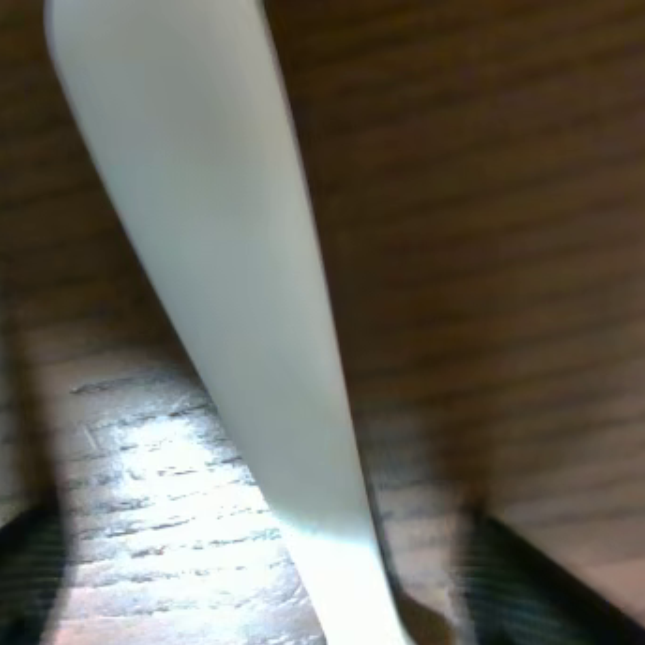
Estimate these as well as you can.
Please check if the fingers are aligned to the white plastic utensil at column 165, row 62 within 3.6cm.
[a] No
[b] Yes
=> [a]
